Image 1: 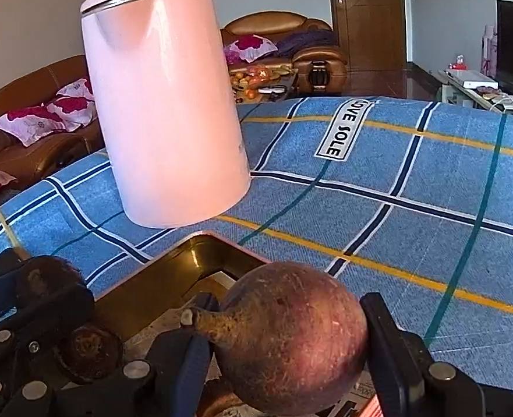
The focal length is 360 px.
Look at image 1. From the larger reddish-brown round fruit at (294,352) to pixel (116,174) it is 30cm.
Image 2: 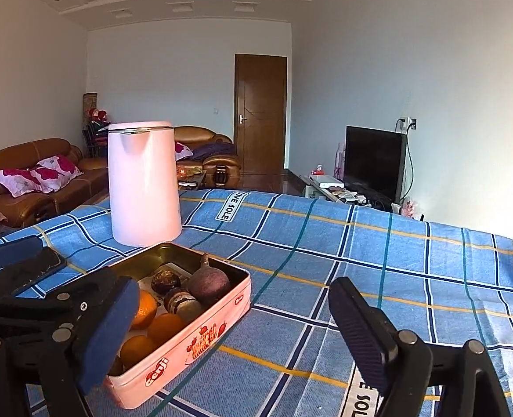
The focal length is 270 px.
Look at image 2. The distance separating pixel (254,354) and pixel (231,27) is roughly 479cm.
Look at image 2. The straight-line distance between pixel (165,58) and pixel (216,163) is 215cm.
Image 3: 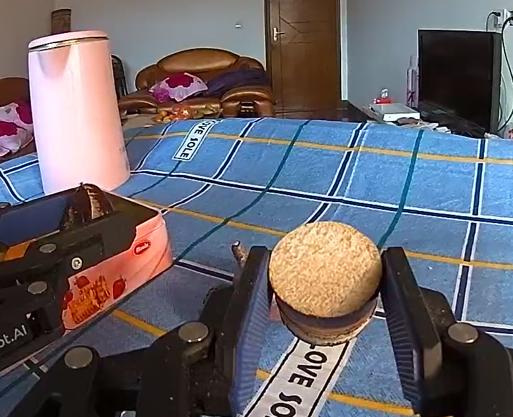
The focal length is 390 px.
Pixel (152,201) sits 46cm from the camera.
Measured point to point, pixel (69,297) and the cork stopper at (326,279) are 22cm apart.
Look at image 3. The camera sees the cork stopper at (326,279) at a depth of 11cm.
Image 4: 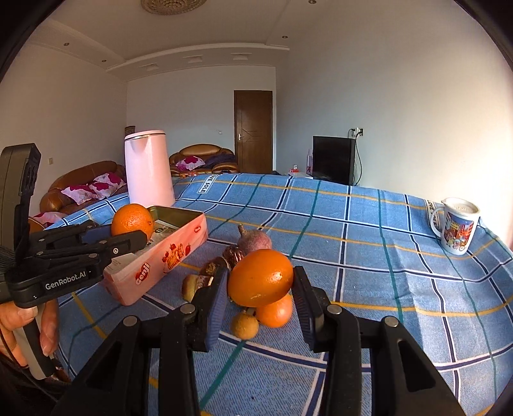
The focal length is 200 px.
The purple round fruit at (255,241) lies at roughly 26cm from the camera.
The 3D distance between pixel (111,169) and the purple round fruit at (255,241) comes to 366cm.
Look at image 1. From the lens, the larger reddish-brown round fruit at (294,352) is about 9cm away.
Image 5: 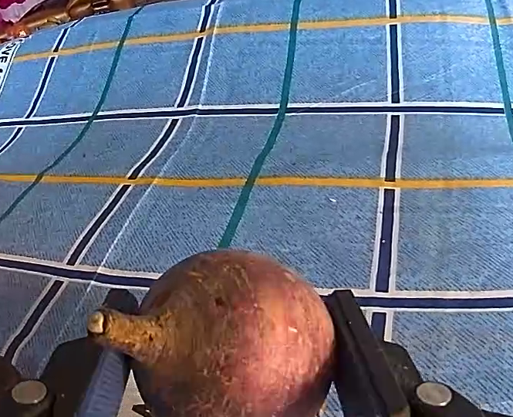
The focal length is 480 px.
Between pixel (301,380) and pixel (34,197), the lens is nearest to pixel (301,380).
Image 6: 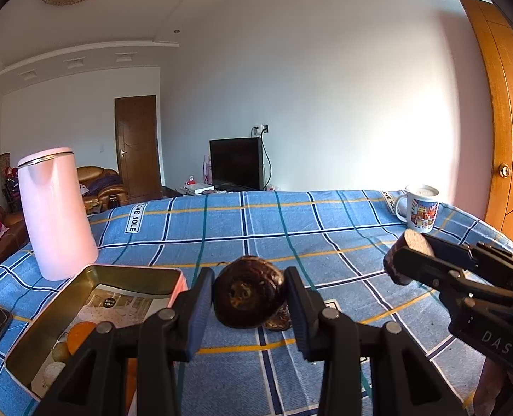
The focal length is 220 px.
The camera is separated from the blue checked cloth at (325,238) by 40cm.
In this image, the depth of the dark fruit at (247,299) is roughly 10cm.
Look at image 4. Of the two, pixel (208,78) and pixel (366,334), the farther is pixel (208,78).
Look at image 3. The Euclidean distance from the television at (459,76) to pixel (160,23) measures 353cm.
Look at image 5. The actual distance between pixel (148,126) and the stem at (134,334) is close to 27cm.
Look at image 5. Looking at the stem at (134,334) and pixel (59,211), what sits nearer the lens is the stem at (134,334).
